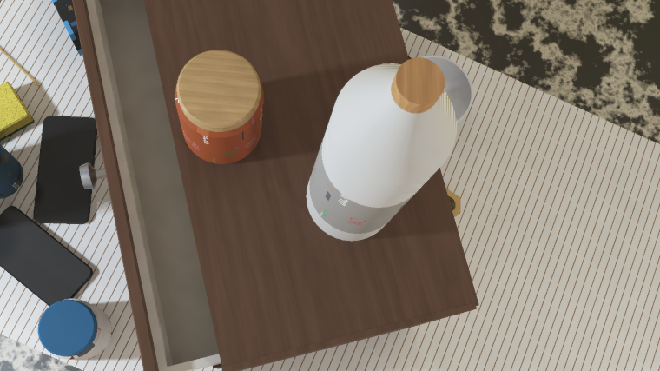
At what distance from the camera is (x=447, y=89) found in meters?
1.110

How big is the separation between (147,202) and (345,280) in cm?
24.2

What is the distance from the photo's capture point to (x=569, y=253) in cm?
107.6

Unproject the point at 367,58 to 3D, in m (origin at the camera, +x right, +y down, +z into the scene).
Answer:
(0.039, -0.132, 0.795)

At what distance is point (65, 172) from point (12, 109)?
0.105m

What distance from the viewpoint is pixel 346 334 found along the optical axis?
0.725 metres

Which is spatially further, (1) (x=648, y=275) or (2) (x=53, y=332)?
(1) (x=648, y=275)

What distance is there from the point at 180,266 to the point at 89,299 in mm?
239

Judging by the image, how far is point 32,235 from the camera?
0.994 metres

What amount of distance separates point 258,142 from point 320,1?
0.169 m

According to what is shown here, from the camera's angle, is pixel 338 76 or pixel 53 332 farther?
pixel 53 332

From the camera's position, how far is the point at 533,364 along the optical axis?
103.3 centimetres

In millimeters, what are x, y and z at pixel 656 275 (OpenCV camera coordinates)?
(464, 128, 1082)

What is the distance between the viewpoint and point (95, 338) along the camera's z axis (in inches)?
35.49

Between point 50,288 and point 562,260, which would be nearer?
point 50,288

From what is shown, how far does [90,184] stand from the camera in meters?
0.776

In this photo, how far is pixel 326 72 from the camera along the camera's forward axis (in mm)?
786
